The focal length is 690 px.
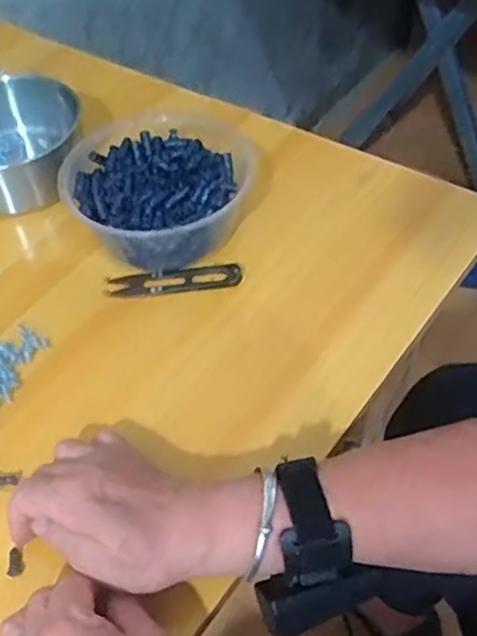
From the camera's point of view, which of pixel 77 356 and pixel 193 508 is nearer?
pixel 193 508

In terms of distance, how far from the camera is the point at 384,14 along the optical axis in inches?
47.07

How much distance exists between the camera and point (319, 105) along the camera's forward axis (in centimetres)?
142.3

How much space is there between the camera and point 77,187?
1.723 ft

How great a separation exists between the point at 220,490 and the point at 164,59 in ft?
2.53

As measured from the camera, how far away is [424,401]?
1.710ft

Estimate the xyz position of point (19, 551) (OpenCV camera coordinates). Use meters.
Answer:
(-0.125, 0.134, 0.380)

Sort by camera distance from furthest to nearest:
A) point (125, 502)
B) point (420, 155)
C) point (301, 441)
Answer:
point (420, 155) > point (301, 441) > point (125, 502)

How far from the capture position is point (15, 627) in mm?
323

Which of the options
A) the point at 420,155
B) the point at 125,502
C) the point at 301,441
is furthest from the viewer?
the point at 420,155

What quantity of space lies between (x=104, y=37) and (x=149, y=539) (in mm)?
714

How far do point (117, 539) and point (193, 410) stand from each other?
0.451 ft

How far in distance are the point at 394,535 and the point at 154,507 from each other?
0.12 metres

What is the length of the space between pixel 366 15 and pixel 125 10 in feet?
1.53

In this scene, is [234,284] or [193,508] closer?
[193,508]

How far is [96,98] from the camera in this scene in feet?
2.23

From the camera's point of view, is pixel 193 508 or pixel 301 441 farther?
pixel 301 441

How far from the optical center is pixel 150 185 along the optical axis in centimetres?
53.0

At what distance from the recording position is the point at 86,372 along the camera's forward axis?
46.6cm

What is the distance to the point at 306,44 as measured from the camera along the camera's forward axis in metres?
1.29

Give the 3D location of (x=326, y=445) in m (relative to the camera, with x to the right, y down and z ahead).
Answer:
(0.054, 0.080, 0.423)

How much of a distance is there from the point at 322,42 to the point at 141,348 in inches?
37.58

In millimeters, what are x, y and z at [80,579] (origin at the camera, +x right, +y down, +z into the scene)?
(-77, 128, 323)
